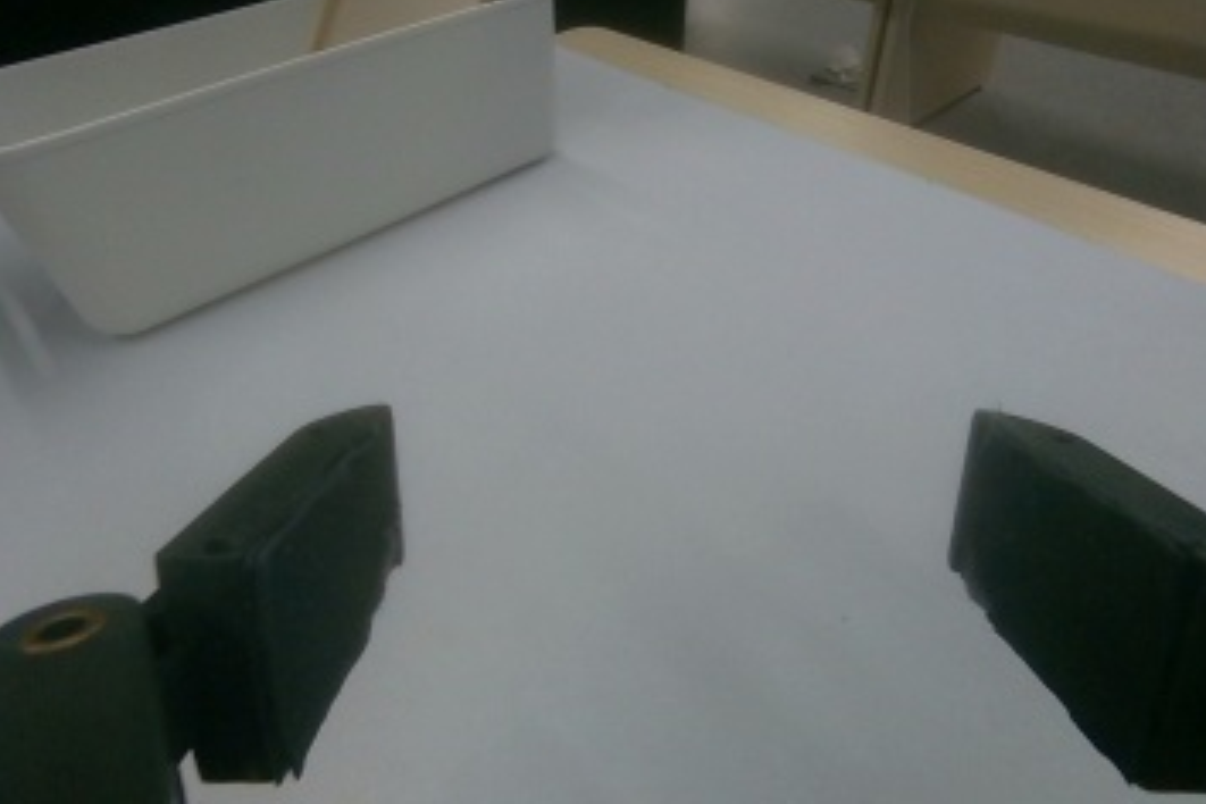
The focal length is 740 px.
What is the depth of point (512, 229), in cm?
38.3
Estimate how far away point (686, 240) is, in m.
0.369
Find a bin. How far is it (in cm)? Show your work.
Position in the image: (264, 141)
Opposite edges: (2, 216), (554, 77)
Span in pixels = √((554 − 2)² + (216 − 77)²) = 569 px
Actual span ≈ 26.0 cm
Depth = focal length × actual span / span in pixels = 740 × 26.0 / 569 = 33.8 cm
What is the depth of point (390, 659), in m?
0.217
